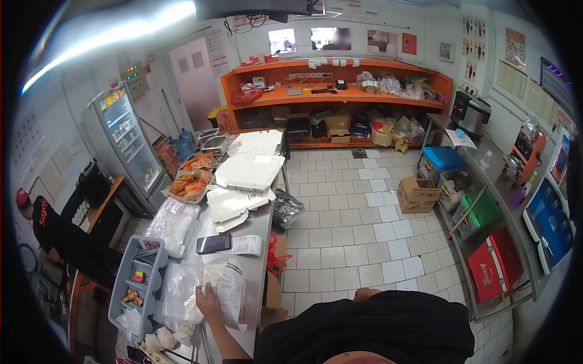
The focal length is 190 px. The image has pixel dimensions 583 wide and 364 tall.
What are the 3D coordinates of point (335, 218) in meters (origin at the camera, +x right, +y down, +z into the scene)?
(0.385, 0.395, 1.764)

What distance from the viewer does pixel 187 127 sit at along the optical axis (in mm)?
2855

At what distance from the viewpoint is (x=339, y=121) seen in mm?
2526

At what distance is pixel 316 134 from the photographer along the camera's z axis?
8.271 feet

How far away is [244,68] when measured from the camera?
211.5 centimetres

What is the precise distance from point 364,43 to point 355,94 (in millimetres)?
1115

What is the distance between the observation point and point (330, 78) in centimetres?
245.7

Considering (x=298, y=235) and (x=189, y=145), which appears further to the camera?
(x=189, y=145)

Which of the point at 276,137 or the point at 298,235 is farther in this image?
the point at 298,235

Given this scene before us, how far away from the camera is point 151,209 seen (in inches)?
72.06

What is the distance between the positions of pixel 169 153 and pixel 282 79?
6.464ft

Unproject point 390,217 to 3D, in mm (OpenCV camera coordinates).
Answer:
(945, 397, 1679)

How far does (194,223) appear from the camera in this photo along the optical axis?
2.695 ft

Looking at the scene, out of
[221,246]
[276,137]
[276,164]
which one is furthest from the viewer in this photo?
[276,137]

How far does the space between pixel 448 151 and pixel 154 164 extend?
3.717 metres

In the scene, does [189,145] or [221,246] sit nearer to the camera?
[221,246]

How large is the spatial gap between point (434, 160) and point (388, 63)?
1351 mm

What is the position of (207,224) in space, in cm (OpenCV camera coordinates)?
(-42.8, 22.3, 81.7)

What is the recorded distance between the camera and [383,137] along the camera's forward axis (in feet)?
7.298

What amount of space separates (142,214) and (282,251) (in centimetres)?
232.4

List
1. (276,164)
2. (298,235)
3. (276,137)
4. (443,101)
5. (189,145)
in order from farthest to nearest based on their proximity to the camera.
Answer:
(189,145), (443,101), (298,235), (276,137), (276,164)

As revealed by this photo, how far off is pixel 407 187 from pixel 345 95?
1.266m

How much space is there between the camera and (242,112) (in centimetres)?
225.8
